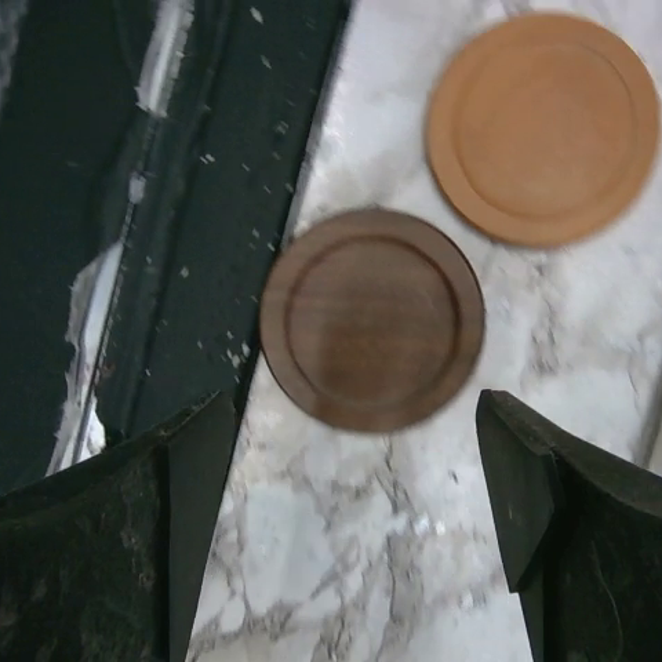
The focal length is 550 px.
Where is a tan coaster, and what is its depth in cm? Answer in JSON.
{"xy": [542, 128], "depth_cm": 20.8}
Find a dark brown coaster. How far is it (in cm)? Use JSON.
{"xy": [371, 319], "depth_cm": 21.6}
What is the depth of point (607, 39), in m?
0.205
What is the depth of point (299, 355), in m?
0.218
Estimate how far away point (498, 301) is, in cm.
21.9
